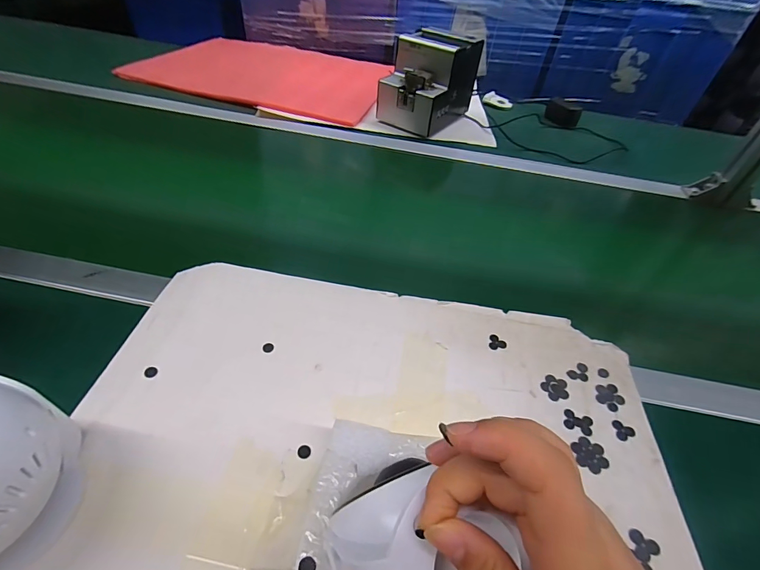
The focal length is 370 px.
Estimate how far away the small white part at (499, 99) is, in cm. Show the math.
Opposite edges: (484, 95), (512, 107)
Real size ≈ 7.4 cm
Apparent size = √((512 − 484)² + (107 − 95)²) = 30 px
Depth = focal length × real size / apparent size = 370 × 7.4 / 30 = 91.3 cm
